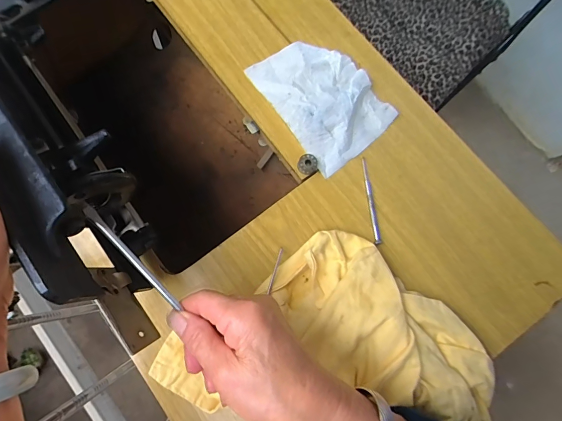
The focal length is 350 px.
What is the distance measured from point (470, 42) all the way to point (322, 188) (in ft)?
2.086

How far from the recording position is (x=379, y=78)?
43.6 cm

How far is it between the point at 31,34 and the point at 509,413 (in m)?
1.385

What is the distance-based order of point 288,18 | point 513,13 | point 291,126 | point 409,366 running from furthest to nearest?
point 513,13
point 288,18
point 291,126
point 409,366

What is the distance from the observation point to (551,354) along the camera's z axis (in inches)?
44.03

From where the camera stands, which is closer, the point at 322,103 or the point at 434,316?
the point at 434,316

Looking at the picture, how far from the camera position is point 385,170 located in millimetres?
410

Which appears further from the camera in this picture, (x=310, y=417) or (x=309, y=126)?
(x=309, y=126)

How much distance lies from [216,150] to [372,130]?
0.278 m

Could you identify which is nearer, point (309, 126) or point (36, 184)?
point (36, 184)

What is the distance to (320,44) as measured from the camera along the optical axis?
438mm

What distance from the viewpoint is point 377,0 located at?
839 mm

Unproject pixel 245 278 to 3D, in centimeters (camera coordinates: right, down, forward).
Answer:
(-3.9, 7.2, 37.2)

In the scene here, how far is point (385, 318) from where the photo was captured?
0.333m

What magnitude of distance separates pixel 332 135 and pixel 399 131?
8.0cm

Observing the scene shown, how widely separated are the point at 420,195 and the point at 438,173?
0.035 m

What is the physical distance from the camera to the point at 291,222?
0.389m

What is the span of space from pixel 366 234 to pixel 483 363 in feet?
0.520

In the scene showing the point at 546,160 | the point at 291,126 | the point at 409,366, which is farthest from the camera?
the point at 546,160

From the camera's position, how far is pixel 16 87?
28.8 centimetres

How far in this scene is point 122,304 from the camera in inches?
10.47

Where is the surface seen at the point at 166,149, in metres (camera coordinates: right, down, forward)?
(-0.206, -0.108, 0.613)

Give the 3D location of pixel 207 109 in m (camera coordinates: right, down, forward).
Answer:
(-0.126, -0.174, 0.598)
